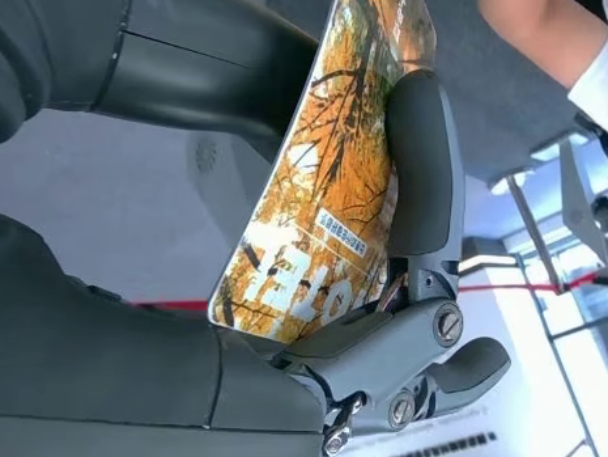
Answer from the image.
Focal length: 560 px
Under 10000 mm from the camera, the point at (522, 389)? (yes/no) yes
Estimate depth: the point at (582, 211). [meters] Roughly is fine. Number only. 3.19
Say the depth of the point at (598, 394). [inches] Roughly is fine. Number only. 207
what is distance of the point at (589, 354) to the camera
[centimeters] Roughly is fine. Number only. 536
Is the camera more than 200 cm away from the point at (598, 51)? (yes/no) no
